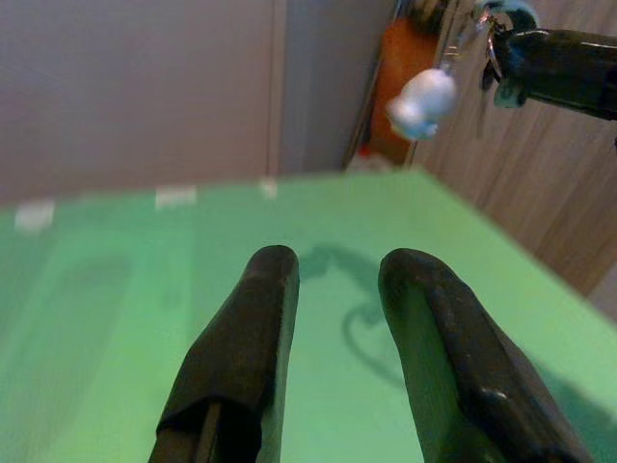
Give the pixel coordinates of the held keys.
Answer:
[421, 101]

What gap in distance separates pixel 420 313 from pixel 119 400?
0.25 metres

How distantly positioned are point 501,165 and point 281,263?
2.777 feet

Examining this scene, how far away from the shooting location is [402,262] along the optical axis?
9.1 centimetres

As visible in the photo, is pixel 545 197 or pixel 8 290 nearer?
pixel 8 290

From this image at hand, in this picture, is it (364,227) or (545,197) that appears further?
(545,197)

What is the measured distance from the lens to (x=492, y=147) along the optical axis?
2.688 ft

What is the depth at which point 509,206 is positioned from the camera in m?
0.83

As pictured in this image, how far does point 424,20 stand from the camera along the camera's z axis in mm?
894

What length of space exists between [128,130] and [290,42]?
415 mm

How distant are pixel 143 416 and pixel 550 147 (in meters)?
0.80

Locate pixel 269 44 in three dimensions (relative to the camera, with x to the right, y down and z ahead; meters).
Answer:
(-0.097, -0.422, 0.885)

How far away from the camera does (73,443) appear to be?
231 mm

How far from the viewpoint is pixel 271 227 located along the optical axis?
43.9 centimetres

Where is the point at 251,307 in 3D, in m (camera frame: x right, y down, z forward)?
(-0.011, 0.013, 0.069)

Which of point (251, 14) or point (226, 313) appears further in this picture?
point (251, 14)

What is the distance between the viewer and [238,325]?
6.5cm

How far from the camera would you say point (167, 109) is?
2.746 ft
